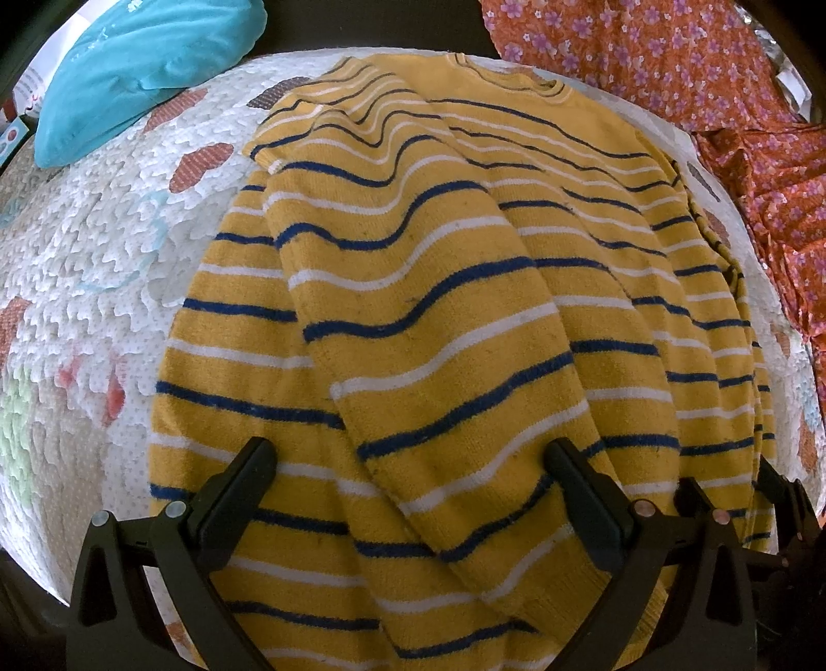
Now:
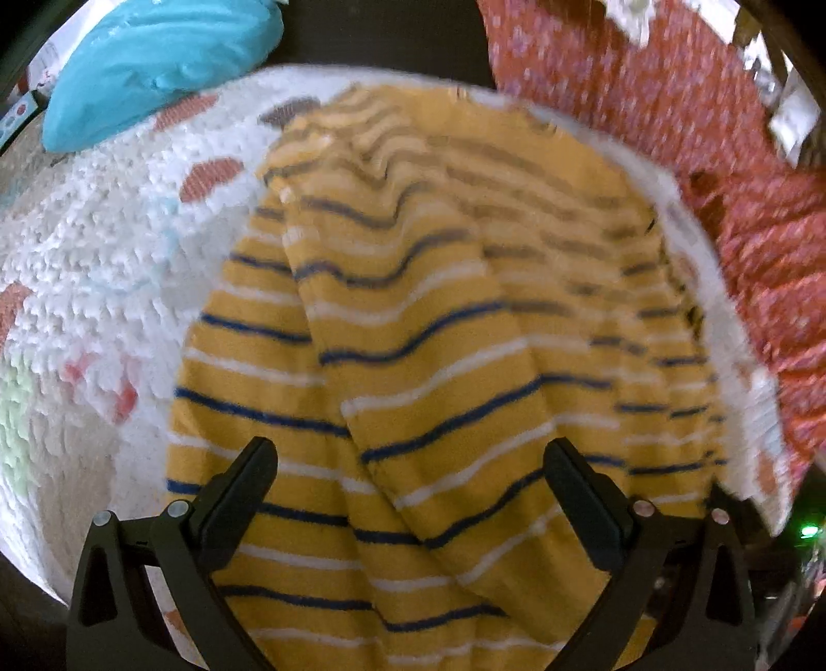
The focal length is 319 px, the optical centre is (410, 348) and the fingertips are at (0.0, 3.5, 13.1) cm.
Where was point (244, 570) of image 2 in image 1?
[241, 585]
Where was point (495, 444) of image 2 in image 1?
[520, 432]
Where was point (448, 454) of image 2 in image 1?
[464, 446]
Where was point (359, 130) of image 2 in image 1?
[351, 98]
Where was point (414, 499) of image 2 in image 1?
[425, 503]
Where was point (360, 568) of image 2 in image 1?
[364, 585]
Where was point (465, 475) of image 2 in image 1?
[485, 471]
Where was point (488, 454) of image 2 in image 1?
[511, 445]
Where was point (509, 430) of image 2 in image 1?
[535, 413]
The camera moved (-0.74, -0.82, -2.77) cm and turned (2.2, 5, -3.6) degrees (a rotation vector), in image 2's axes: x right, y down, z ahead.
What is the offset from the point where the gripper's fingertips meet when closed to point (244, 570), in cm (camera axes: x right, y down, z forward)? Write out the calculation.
Same point in image 1: (241, 585)
Lens distortion: too large to triangulate
Estimated depth ≈ 10.3 cm
Right of the camera ≈ -7.5 cm
Down from the camera ≈ 10.1 cm
From the fingertips = (right, down, depth) − fingertips = (-7.5, 10.1, 10.3) − (0.0, 3.5, 13.1) = (-7.5, 6.6, -2.8) cm
Would the fingertips close on that exact spot? no
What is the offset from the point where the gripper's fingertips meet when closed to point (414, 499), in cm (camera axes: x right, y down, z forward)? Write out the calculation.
Same point in image 1: (425, 503)
Lens distortion: small
Without the rotation = (425, 503) rotated by (-2.2, -5, 3.6) degrees = (387, 518)
Disparity in x = 387 − 414 = -27 px
Pixels from centre = 387 − 410 = -23 px
Depth = (focal length × move right − pixels from centre × move ahead) ÷ disparity = (319 × (-0.74) − (-23) × (-2.77)) ÷ (-27) = (-236.06 − 63.71) ÷ (-27) = -299.77 ÷ (-27) = 11.1 cm
Right of the camera ≈ 0.2 cm
Down from the camera ≈ 5.7 cm
From the fingertips = (right, down, depth) − fingertips = (0.2, 5.7, 11.1) − (0.0, 3.5, 13.1) = (0.2, 2.2, -2.0) cm
Would the fingertips close on that exact spot? maybe
